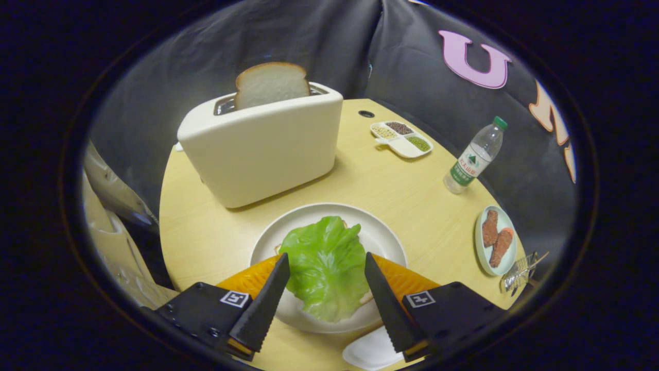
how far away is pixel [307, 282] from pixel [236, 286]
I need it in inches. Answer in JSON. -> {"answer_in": 3.1}
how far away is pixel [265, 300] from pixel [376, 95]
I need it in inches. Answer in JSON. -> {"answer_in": 32.0}
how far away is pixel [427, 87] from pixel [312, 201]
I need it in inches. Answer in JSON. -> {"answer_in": 23.9}
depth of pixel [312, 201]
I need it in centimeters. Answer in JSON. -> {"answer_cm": 27.3}
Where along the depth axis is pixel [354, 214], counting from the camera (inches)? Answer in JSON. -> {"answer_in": 9.3}
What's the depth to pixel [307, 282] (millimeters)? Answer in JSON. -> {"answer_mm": 138}
